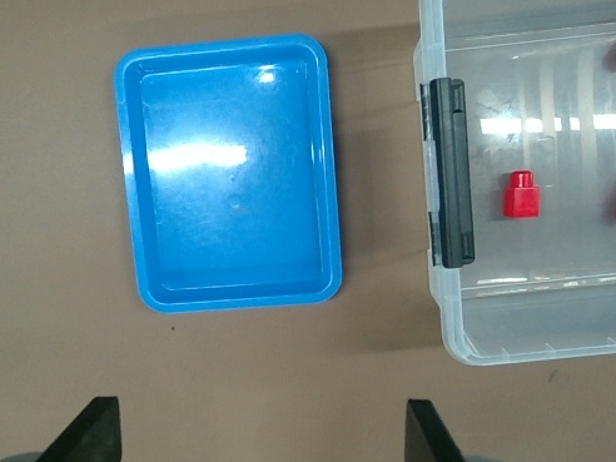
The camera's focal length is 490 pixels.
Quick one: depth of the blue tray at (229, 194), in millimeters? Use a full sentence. From the viewpoint of this photo, the blue tray at (229, 194) is 636 millimeters away.
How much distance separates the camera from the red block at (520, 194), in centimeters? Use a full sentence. The distance from the camera to the red block at (520, 194) is 60.1 centimeters.
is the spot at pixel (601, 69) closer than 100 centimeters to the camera Yes.
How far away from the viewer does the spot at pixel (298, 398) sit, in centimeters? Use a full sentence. In this image, the depth of the spot at pixel (298, 398) is roughly 66.2 centimeters.
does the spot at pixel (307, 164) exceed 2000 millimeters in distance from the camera No.
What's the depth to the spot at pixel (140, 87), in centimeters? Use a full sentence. Measured from the camera, the spot at pixel (140, 87) is 62.0 centimeters away.
